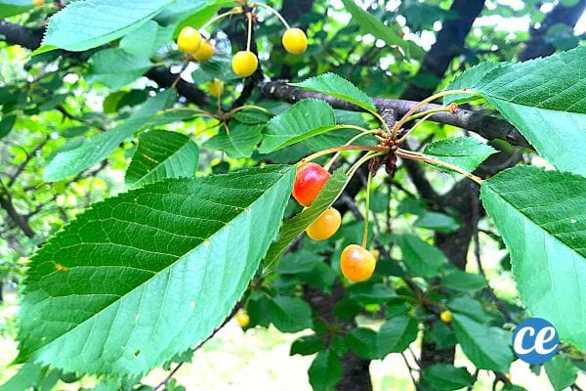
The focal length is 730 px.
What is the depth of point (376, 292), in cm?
66.8
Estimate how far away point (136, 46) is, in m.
0.459
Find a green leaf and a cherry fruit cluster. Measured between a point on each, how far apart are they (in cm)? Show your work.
Green leaf: pixel (149, 271), depth ≈ 27.3 cm
Cherry fruit cluster: pixel (331, 223), depth ≈ 33.0 cm
Difference across the image ≈ 7.3 cm
Depth difference = 33.0 - 27.3 = 5.7 cm
Straight-line distance = √(difference across the image² + depth difference²) = √(7.3² + 5.7²) = 9.3 cm
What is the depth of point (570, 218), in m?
0.272
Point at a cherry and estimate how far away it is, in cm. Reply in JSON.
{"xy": [309, 183], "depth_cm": 31.6}
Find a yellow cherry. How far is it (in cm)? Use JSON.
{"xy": [324, 225], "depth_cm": 33.0}
